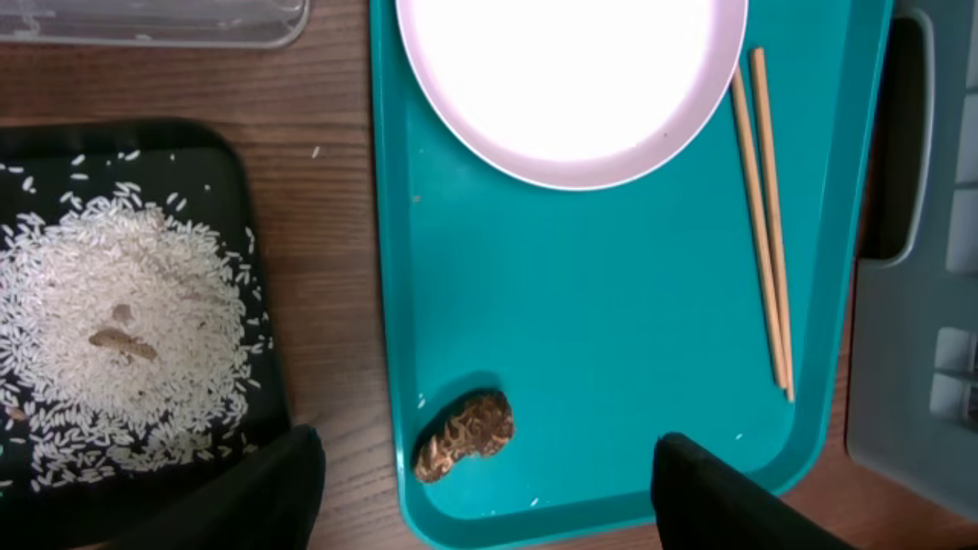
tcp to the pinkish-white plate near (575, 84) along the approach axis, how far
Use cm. 22.3 cm
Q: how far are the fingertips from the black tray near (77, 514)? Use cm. 28.1 cm
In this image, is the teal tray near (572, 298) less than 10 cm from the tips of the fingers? no
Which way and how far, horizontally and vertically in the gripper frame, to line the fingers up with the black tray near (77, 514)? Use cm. 21.3 cm to the left, then 15.1 cm down
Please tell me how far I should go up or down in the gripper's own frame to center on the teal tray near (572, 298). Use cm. 7.4 cm down
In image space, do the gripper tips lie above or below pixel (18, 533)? above
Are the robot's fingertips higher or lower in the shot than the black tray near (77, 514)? higher
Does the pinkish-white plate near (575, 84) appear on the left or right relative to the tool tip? right
